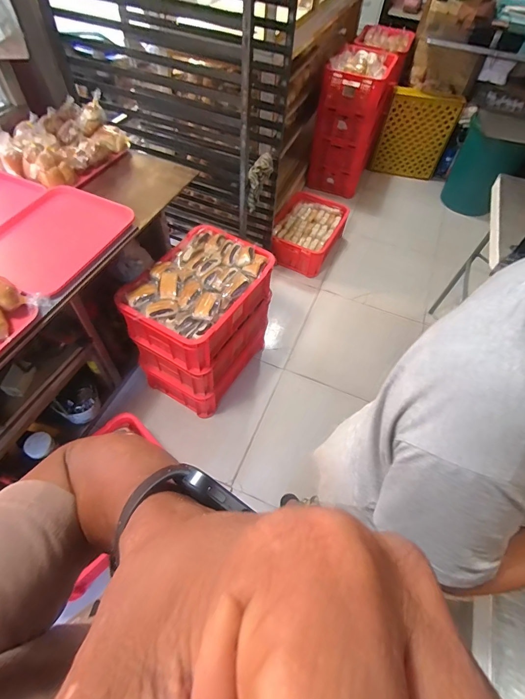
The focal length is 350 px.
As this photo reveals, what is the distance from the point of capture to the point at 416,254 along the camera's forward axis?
2.23m

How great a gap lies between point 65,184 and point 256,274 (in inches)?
27.22

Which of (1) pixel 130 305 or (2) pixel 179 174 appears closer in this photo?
(1) pixel 130 305

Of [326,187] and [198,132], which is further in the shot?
[326,187]

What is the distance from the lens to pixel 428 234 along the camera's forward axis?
231.0cm

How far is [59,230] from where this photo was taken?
1.08 meters

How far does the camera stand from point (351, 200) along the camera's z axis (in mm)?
2377

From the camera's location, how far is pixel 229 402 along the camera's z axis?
5.200ft

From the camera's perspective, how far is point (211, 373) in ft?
4.25

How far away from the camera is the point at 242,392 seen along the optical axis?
5.299 ft

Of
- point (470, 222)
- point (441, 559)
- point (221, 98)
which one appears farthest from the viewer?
point (470, 222)

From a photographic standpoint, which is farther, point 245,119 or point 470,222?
point 470,222

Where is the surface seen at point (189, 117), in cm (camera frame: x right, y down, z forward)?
(-34.0, -107.8, 162.9)

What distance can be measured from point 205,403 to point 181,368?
0.23m

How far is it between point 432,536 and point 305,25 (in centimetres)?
220.5

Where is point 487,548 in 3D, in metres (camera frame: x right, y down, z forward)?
(0.225, 0.198, 0.350)

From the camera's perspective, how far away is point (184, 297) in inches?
46.19

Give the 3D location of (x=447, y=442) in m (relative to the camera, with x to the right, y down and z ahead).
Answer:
(0.174, 0.087, 0.330)

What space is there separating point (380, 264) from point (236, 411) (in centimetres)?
129.4

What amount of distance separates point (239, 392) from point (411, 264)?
4.531ft

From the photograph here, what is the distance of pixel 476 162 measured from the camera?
2.21m

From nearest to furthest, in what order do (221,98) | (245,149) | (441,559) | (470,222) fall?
(441,559), (245,149), (221,98), (470,222)

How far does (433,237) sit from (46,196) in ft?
7.17
